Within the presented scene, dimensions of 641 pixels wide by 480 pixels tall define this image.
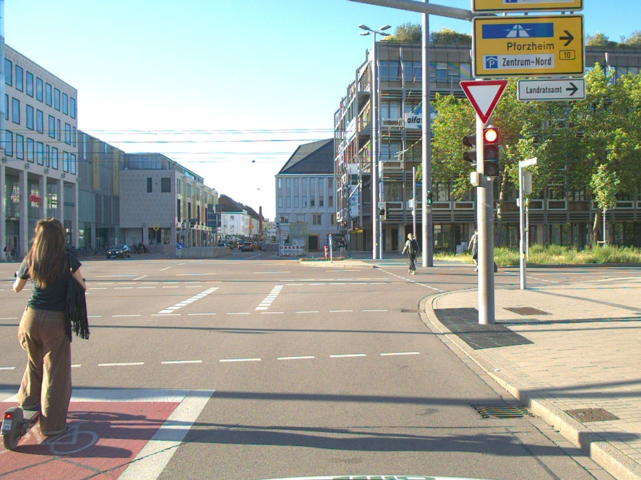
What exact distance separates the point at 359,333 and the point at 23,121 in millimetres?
70944

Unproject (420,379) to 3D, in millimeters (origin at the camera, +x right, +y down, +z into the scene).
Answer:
(1095, 1468, 7082)

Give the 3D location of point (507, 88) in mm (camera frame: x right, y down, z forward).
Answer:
(3231, -2507, 11048)

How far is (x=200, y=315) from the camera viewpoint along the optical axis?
12.6m

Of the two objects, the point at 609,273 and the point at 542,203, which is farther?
the point at 542,203

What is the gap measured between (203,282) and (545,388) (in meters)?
16.5

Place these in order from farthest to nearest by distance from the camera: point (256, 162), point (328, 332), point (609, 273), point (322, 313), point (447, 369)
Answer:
point (256, 162)
point (609, 273)
point (322, 313)
point (328, 332)
point (447, 369)

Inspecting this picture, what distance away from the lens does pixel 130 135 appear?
111 ft

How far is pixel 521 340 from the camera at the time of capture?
29.9 ft

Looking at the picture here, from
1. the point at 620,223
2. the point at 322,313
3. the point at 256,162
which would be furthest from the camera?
the point at 620,223

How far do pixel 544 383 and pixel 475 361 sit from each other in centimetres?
152

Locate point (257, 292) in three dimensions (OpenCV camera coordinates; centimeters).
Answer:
(-171, 138, 1784)

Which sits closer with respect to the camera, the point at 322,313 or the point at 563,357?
the point at 563,357

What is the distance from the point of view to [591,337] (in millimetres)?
9102

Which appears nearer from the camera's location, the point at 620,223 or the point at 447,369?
the point at 447,369

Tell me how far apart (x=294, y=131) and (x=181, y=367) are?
2736 cm

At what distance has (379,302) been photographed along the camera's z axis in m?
14.9

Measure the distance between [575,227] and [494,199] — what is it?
1529 centimetres

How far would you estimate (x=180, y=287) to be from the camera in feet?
64.2

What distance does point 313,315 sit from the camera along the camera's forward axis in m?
12.6

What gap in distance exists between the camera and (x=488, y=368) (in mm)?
7575

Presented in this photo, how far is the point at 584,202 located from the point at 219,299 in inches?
2394

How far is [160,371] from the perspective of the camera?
24.1ft
